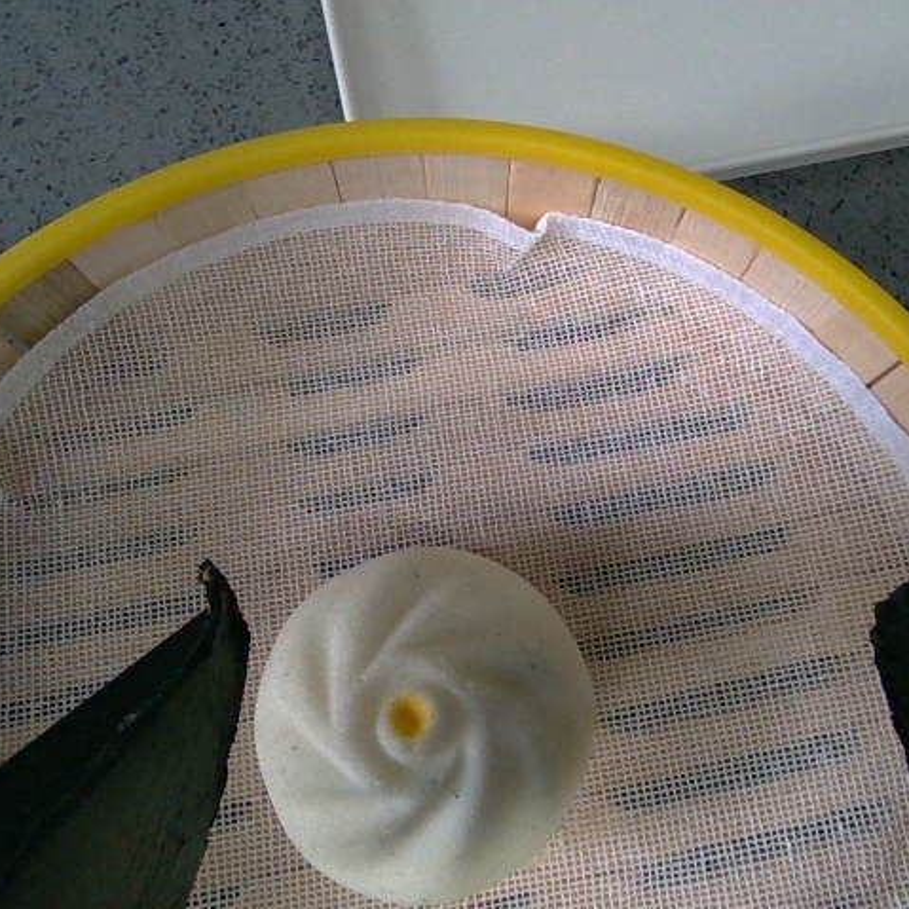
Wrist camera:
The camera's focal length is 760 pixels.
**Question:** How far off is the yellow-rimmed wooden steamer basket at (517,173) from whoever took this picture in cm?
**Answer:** 14.7 cm

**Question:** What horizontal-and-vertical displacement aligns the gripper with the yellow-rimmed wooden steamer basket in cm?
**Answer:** Left: 0.3 cm, up: 4.5 cm

